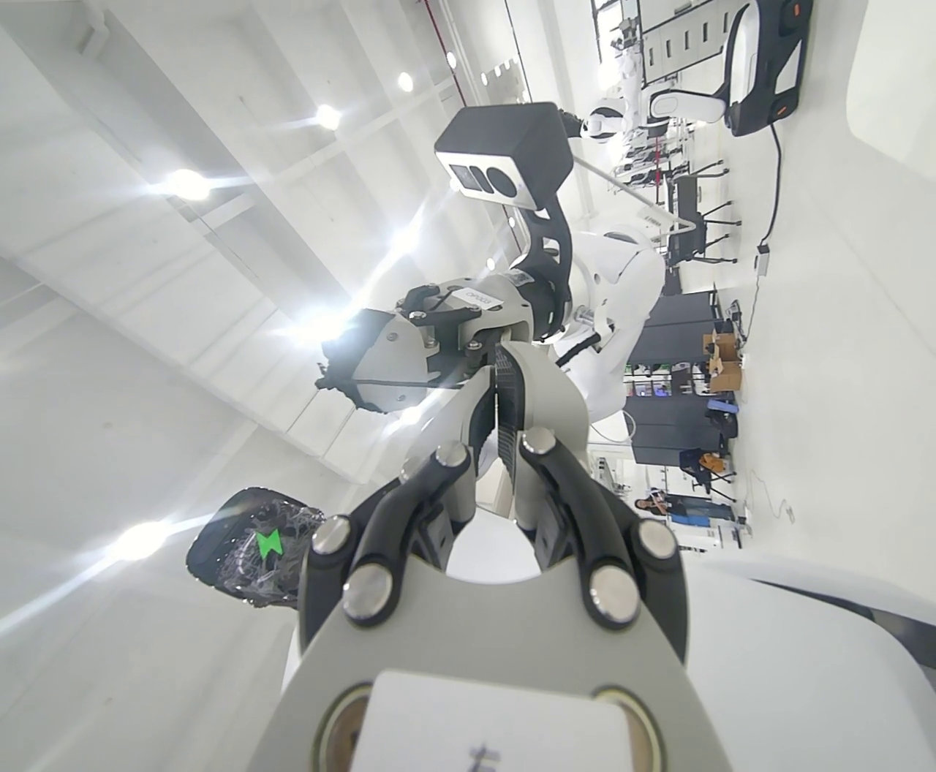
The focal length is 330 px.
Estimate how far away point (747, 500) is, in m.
4.21
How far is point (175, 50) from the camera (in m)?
3.54
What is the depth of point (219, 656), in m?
3.68
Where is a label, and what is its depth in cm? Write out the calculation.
Pixel: (420, 722)
Opposite edges: (364, 721), (626, 721)
Apparent size = 626 - 364 = 262 px
Real size ~ 3.8 cm
Depth = focal length * real size / apparent size = 330 * 3.8 / 262 = 4.8 cm
